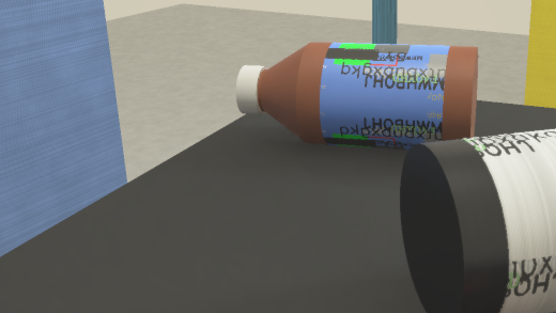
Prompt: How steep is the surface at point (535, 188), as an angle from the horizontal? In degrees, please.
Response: 43

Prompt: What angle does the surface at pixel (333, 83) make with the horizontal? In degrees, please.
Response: 62

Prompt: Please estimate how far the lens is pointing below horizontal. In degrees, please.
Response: 22

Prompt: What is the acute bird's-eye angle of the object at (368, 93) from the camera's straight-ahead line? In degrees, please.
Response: 71

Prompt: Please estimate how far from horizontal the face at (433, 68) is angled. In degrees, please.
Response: 40

